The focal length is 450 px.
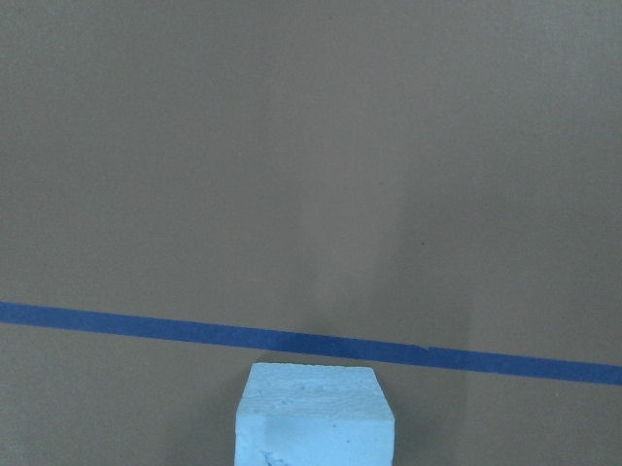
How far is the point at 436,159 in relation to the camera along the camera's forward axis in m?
0.22

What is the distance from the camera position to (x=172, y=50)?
21.0 cm

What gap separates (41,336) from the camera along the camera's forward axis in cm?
21.6

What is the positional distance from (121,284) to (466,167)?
0.571ft

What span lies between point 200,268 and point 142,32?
4.47 inches

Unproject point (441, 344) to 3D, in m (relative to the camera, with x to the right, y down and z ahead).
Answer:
(0.064, 0.053, 0.221)

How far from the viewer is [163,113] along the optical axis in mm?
212

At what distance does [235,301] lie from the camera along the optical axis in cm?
21.7

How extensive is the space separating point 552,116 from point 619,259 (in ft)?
0.26

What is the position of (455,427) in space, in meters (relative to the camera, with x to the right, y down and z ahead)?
(0.071, 0.096, 0.223)

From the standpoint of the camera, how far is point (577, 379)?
22.4cm

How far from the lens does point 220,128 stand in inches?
8.38

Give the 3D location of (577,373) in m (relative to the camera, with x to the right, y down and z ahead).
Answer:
(0.133, 0.069, 0.223)

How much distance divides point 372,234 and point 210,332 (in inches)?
3.60

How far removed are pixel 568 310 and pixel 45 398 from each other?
25.9 cm

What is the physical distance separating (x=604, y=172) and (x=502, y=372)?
109 millimetres

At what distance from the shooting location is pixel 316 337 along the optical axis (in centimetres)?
21.9

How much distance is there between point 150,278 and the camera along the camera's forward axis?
21.6cm
